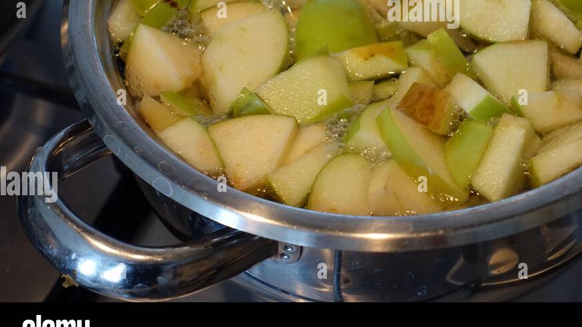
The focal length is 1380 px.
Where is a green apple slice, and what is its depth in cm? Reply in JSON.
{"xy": [243, 57], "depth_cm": 57.4}
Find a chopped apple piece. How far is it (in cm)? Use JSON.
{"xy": [513, 68], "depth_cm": 57.3}
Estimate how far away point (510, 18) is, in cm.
58.6
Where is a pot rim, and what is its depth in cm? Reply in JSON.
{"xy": [427, 226], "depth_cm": 48.3}
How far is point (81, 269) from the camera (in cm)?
49.4
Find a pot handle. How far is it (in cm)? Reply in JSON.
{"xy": [114, 254], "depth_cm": 49.3}
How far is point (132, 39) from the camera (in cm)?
57.5
